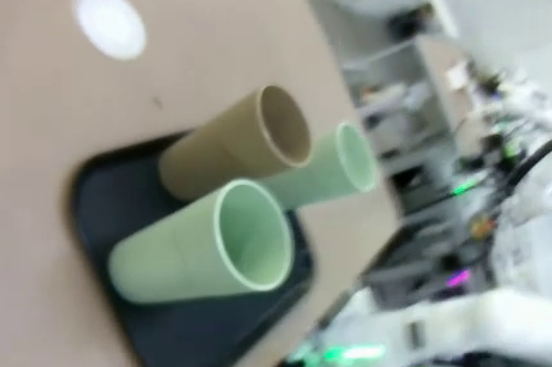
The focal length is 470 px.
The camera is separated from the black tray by 481 mm.
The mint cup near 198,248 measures 78 mm across.
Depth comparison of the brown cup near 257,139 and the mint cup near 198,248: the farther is the brown cup.
